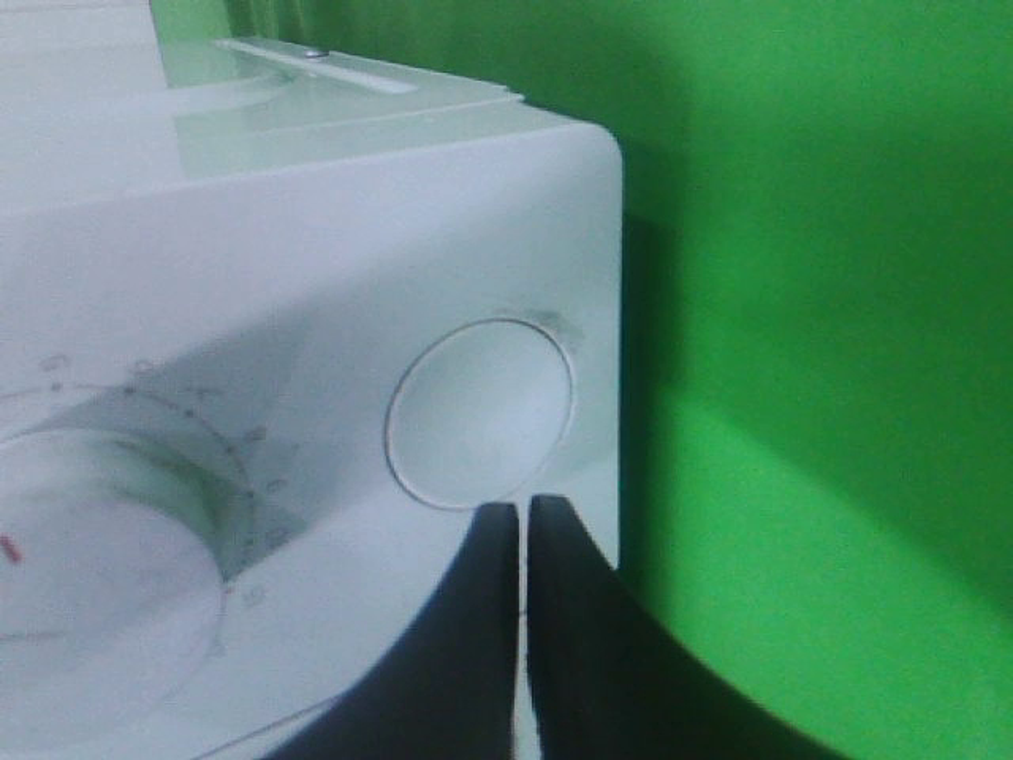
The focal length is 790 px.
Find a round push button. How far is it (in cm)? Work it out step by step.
Position in the image: (481, 414)
Edges: (431, 506), (528, 322)
Size in the image = √((528 - 431)² + (506 - 322)²) = 208 px
Physical size ≈ 3.5 cm
Distance from the camera = focal length · physical size / size in the image = 790 · 3.5 / 208 = 13.3 cm
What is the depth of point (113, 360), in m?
0.102
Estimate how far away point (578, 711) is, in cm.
6.6
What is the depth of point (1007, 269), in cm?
9.0
